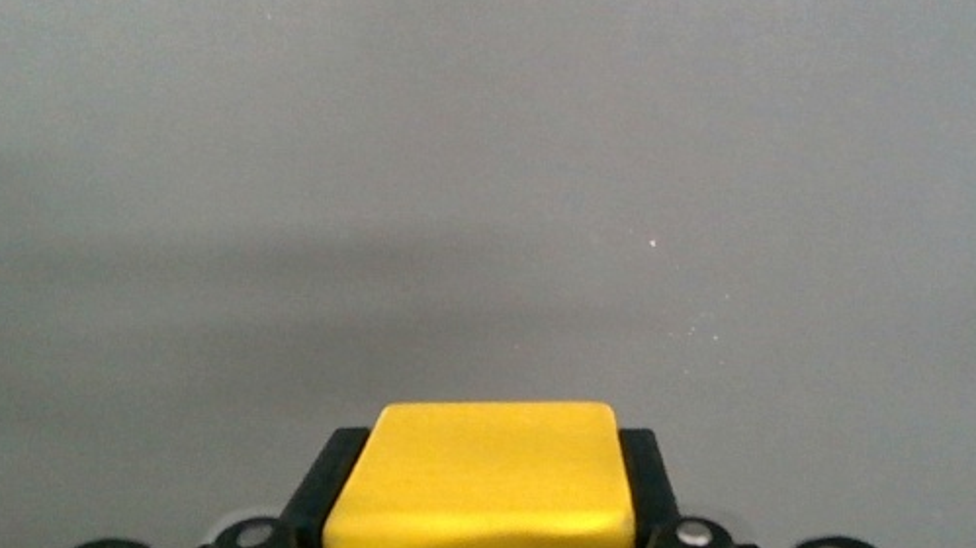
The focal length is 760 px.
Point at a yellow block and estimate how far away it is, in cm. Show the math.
Position in the image: (480, 529)
Endpoints: (323, 540), (632, 540)
Size in pixels = 632 - 323 = 309 px
True size ≈ 4.7 cm
Distance from the camera = focal length × true size / size in pixels = 760 × 4.7 / 309 = 11.6 cm
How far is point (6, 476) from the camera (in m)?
0.587
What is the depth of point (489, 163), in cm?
52.2
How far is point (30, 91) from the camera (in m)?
0.514
